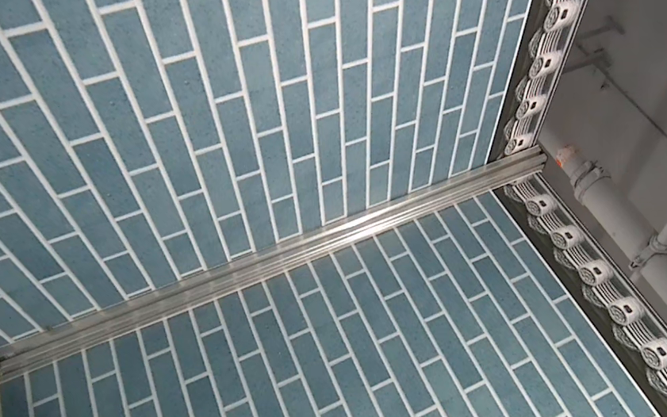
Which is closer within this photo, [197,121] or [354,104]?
[197,121]

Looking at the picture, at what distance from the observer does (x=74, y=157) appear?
0.64m

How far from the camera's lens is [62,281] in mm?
757

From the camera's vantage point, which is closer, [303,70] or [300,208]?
[303,70]

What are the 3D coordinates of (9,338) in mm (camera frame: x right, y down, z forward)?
(-448, 175, 788)

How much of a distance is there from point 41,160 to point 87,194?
2.57 inches

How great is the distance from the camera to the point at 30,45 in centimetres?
54.7

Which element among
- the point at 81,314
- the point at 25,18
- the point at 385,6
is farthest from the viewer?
the point at 81,314

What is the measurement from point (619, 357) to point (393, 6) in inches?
22.10

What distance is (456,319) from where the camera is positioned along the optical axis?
795 mm

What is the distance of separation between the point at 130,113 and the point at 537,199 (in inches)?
25.65

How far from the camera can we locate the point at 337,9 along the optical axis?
2.101 ft

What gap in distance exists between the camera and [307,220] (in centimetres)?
86.7

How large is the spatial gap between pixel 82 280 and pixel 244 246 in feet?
0.73

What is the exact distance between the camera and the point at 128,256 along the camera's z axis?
771mm

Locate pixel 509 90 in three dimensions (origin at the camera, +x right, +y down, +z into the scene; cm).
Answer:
(28.2, -17.0, 84.3)

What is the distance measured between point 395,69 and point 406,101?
0.06 m

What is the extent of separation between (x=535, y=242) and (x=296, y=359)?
43.3cm

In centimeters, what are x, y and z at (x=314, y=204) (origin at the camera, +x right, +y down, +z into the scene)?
(-2.6, -0.1, 84.9)

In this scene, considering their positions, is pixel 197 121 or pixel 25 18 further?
pixel 197 121

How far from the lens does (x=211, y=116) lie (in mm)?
671

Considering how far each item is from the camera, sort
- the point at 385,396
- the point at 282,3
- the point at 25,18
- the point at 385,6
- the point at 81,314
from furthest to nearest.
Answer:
the point at 81,314, the point at 385,396, the point at 385,6, the point at 282,3, the point at 25,18

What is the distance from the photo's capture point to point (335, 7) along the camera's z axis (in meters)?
0.64
